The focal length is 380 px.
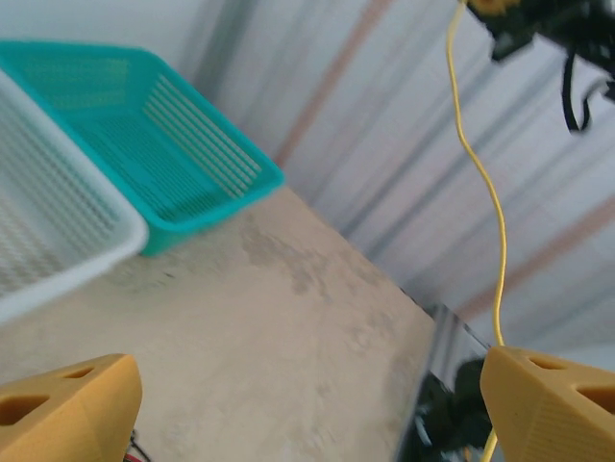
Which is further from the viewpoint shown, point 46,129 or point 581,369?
point 46,129

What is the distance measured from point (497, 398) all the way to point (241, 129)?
0.86 m

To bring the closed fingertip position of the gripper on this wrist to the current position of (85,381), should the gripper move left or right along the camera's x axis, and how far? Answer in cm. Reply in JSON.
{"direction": "left", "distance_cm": 4.5}

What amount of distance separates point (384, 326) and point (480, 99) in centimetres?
42.7

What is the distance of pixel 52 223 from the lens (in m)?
0.43

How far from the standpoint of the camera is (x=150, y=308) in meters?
0.45

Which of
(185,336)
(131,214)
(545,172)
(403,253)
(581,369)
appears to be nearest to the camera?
(581,369)

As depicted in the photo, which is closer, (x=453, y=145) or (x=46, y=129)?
(x=46, y=129)

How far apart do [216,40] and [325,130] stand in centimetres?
30.5

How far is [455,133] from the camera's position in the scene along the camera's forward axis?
0.68 metres

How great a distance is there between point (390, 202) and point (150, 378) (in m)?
0.56

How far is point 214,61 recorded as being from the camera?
2.712ft

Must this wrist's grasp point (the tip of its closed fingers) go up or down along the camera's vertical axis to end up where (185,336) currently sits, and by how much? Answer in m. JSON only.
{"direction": "down", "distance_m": 0.095}

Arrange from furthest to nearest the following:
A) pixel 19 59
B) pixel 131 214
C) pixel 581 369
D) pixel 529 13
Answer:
pixel 19 59
pixel 131 214
pixel 529 13
pixel 581 369

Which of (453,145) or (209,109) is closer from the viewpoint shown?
(209,109)

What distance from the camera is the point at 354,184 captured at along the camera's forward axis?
800mm

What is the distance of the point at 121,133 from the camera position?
2.053ft

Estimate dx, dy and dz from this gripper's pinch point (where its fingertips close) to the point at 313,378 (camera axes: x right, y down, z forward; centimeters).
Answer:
(1.3, 16.9, 41.2)

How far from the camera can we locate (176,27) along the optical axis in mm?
758

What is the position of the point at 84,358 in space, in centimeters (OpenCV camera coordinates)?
(-22.2, 13.1, 37.5)

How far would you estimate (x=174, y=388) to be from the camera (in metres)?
0.40

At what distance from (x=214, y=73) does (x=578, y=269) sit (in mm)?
835

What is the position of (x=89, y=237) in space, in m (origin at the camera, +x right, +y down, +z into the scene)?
(-0.239, 0.010, 0.415)

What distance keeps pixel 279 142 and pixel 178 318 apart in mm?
499

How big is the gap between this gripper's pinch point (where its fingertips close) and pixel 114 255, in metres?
0.31

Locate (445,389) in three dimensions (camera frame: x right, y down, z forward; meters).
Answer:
(0.236, 0.267, 0.619)

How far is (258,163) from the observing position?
613 millimetres
